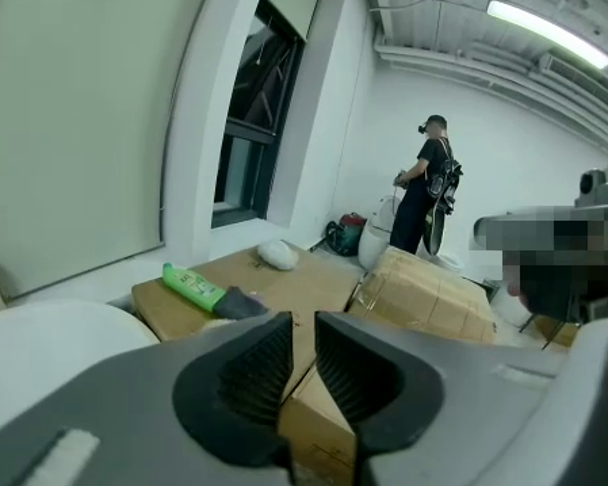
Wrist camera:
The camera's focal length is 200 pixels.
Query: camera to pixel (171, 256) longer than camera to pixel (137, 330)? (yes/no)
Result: Yes.
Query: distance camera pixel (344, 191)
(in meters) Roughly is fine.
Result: 2.7 m.
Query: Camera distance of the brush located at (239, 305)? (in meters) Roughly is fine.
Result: 0.6 m.
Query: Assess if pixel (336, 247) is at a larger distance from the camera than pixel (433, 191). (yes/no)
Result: Yes.
